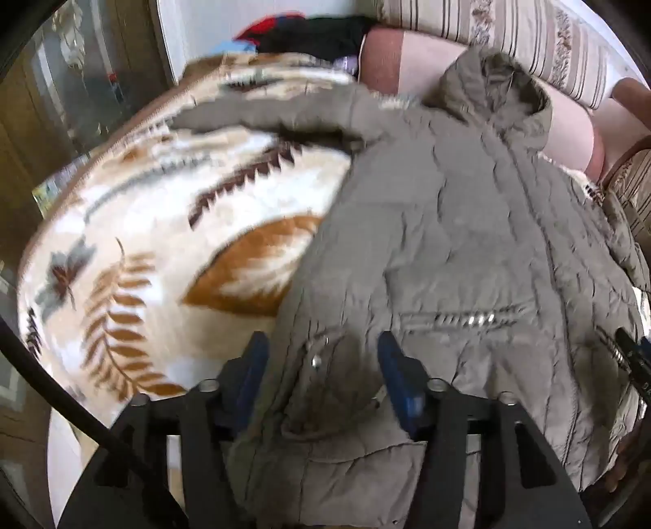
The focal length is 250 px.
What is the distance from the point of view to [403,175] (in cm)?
24.8

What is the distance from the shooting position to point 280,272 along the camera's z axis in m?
0.217

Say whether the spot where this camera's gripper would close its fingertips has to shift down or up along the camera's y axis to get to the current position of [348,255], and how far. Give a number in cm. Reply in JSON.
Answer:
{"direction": "up", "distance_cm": 4.8}

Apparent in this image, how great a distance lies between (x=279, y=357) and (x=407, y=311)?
0.094 meters

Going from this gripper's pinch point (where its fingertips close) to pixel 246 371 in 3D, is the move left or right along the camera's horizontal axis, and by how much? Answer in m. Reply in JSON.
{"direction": "left", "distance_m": 0.028}

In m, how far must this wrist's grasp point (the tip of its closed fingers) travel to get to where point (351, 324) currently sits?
0.038

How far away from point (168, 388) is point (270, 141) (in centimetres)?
32.4

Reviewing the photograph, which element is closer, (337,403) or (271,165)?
(337,403)

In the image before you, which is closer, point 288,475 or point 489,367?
point 288,475

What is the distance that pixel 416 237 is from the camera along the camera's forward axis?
205 millimetres

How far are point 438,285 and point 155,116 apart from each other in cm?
70.1

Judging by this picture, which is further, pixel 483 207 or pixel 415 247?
pixel 483 207

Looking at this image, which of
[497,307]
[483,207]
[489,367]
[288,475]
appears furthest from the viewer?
[483,207]

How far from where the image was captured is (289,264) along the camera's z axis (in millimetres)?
222

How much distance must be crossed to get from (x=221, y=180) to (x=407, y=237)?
0.232 m

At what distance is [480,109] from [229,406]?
57.3 cm

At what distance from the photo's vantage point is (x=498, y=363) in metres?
0.143

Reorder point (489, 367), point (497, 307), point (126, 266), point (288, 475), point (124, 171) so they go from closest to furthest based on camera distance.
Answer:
point (288, 475) → point (489, 367) → point (497, 307) → point (126, 266) → point (124, 171)

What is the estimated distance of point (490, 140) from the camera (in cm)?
33.4

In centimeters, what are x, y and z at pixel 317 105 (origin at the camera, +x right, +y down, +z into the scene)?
(-0.8, -22.2, 28.0)

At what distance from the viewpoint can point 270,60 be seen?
0.489 metres

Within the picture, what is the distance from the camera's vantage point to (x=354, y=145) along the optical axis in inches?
11.05

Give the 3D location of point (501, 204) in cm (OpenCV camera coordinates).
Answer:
(21.7, -8.3, 24.3)

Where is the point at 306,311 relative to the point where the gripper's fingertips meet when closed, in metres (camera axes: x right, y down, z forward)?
(-0.011, -0.009, 0.034)

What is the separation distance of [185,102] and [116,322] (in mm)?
569

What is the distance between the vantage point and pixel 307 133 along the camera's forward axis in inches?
13.00

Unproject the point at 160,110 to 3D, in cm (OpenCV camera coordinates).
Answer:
(-42.7, -42.3, 44.7)
